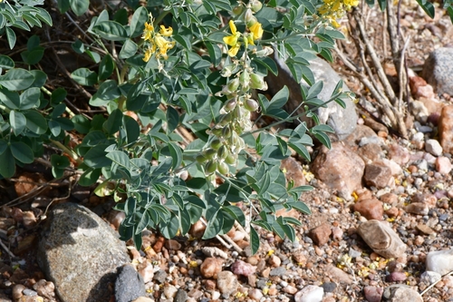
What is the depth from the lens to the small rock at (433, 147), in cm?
353.3
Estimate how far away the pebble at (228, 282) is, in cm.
275.4
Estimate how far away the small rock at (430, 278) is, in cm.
281.2
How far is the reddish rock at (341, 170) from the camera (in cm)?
331.4
